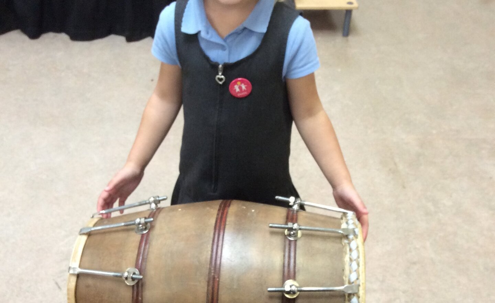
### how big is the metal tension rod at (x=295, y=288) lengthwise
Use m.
It's 0.137 metres long.

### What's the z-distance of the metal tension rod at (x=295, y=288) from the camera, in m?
Somewhere near 0.969 metres.

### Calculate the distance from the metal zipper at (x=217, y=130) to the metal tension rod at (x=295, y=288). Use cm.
About 29.4 centimetres apart.

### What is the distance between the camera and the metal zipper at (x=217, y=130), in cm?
Looks like 108.2 centimetres.

